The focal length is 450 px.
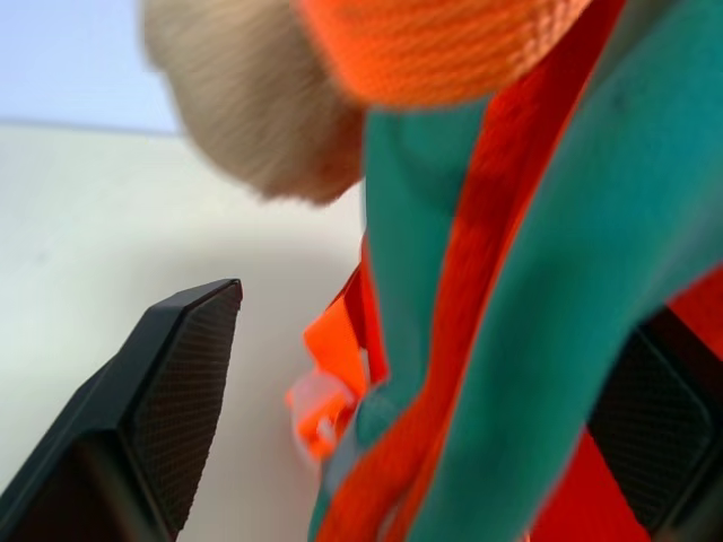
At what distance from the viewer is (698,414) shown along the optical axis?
6.1cm

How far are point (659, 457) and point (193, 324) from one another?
0.257 ft

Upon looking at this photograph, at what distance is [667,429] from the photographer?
2.65 inches

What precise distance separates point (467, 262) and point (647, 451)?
42 mm

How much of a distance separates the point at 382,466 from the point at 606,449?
0.136 ft

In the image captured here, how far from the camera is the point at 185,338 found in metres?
0.073

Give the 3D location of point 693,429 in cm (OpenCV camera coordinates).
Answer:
(4.8, 2.3, 6.2)

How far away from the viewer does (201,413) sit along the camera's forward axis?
80 millimetres

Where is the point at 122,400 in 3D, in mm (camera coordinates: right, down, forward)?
(-32, 18, 60)

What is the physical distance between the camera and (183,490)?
7.2 centimetres

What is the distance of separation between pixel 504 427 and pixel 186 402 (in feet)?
0.169

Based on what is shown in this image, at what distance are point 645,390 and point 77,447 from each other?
0.083 meters

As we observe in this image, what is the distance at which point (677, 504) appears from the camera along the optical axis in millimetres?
66

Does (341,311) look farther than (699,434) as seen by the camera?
Yes

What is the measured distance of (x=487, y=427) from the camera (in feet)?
0.226

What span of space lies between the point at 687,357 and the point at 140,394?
0.082 metres

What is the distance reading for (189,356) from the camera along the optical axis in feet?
0.246

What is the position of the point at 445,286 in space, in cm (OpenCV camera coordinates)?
(1.6, 0.3, 7.7)

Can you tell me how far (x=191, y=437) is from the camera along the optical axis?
0.247 ft

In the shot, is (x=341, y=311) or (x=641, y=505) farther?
(x=341, y=311)
